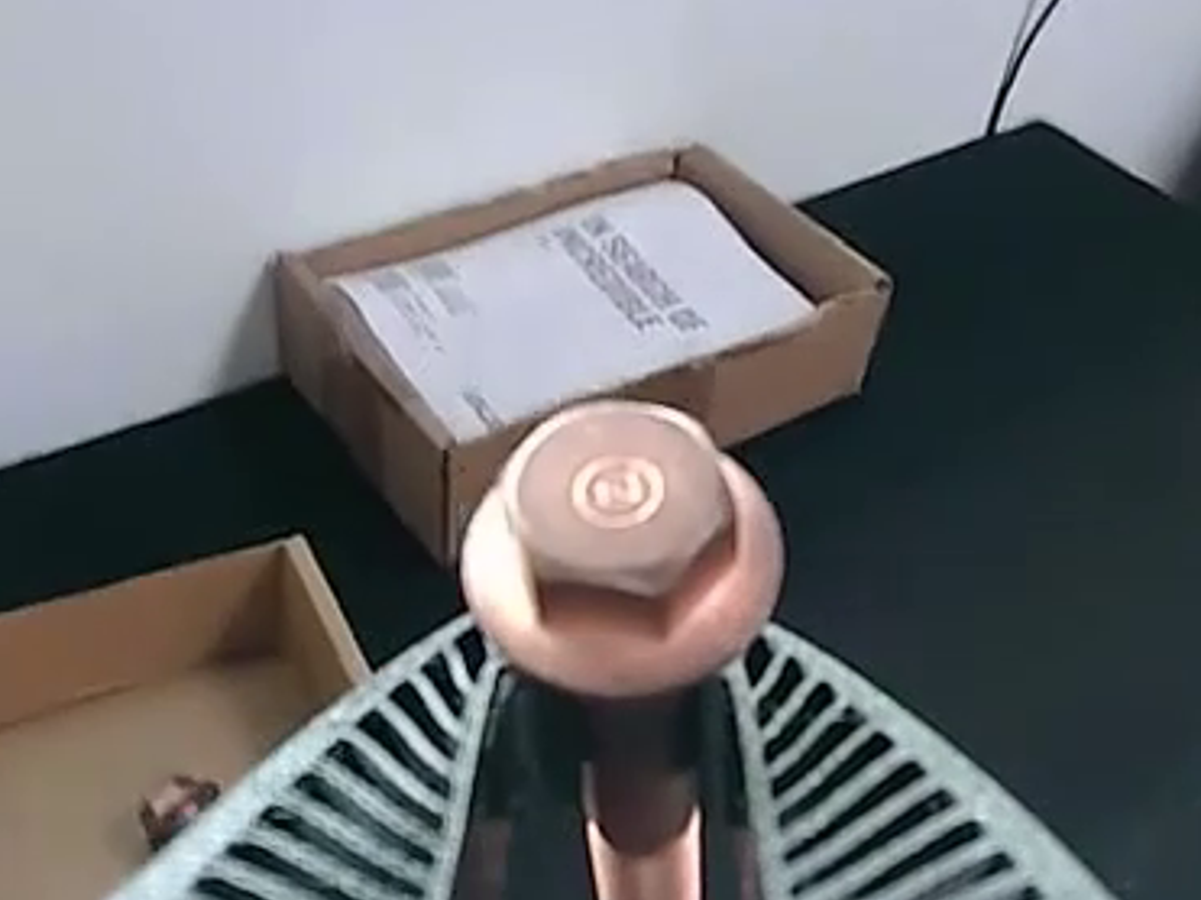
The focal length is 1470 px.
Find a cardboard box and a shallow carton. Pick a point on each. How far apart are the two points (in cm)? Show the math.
Cardboard box: pixel (21, 649), depth ≈ 37.6 cm
Shallow carton: pixel (736, 373), depth ≈ 53.8 cm
Offset in the image plane ≈ 19.5 cm
Depth offset = 53.8 − 37.6 = 16.2 cm
Distance = √(offset in the image plane² + depth offset²) = √(19.5² + 16.2²) = 25.4 cm
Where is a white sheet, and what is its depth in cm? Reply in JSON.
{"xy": [558, 305], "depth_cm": 53.4}
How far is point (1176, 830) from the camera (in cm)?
45.7
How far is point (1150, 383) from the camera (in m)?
0.654
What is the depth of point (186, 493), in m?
0.475
